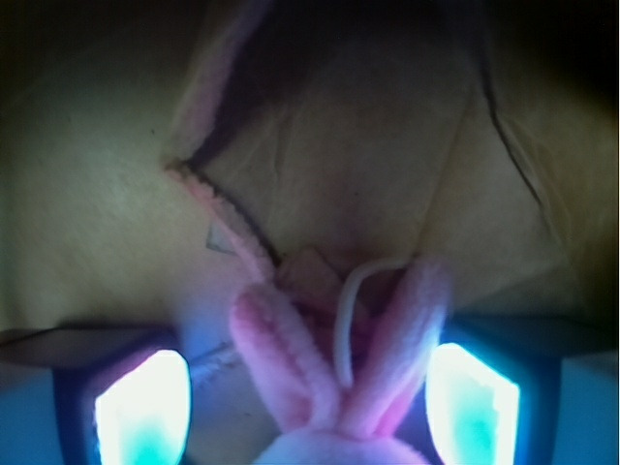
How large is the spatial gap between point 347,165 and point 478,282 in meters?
0.04

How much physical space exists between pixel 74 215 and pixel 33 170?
0.01 m

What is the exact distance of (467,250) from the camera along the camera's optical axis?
0.06m

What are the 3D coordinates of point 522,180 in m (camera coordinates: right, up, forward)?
(0.047, 0.012, 0.063)

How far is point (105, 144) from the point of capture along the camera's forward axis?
0.205 feet

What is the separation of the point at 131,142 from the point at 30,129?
0.073ft

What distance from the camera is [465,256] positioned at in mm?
64

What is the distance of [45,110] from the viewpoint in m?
0.06

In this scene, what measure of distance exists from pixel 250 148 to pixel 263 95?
0.41 inches

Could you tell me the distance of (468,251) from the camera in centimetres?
6.4

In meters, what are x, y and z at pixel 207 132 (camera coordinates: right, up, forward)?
(-0.017, 0.021, 0.062)

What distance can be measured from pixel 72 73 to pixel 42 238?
0.04 metres

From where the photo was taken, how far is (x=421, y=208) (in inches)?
2.51

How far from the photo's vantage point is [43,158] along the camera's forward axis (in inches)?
2.44

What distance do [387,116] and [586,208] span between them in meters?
0.05

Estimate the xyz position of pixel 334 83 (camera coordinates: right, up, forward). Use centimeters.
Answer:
(0.8, 2.9, 6.1)

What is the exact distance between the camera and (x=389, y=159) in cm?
6.3

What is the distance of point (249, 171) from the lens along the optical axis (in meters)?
0.06
